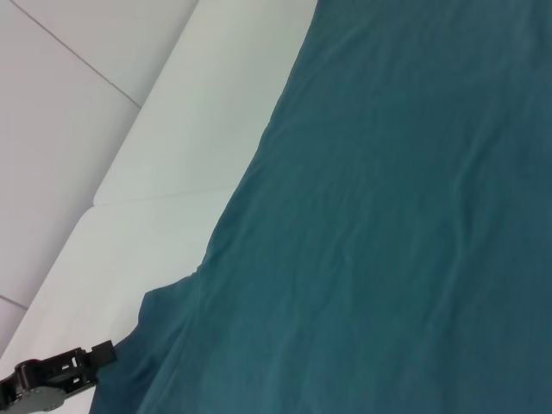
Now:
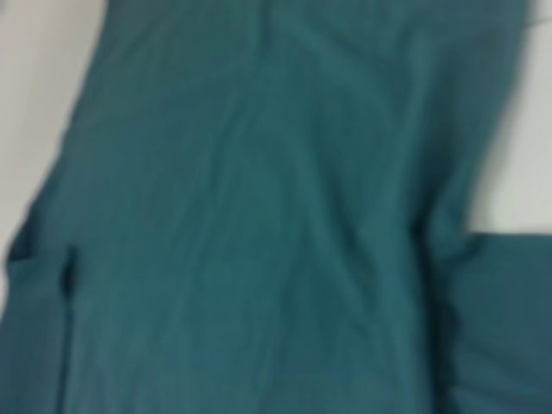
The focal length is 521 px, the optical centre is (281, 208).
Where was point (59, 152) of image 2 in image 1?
[261, 150]
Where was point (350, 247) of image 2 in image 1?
out of view
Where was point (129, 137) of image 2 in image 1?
[347, 144]
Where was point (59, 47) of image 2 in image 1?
[265, 43]
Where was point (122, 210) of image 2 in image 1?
[335, 223]
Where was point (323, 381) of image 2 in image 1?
out of view
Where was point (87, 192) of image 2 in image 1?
[293, 197]
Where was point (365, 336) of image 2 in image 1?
out of view
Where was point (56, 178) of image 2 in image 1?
[257, 177]
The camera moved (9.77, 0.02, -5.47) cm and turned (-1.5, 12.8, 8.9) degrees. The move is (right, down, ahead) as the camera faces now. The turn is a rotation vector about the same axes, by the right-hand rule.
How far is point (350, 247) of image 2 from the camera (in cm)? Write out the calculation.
In image 1: out of view, so can't triangulate
Estimated depth ≈ 33.0 cm
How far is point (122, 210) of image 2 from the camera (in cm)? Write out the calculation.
In image 1: (335, 223)
Lens distortion: small
Without the rotation = (335, 223) rotated by (1.5, -12.8, -8.9) degrees = (219, 210)
Parallax in x = 219 - 122 = 97 px
Pixels from centre = 219 - 281 = -62 px
Depth = (focal length * move right - pixels from centre * move ahead) / parallax = (521 * 9.77 - (-62) * (-5.47)) / 97 = (5090.17 - 339.14) / 97 = 4751.03 / 97 = 49.0 cm
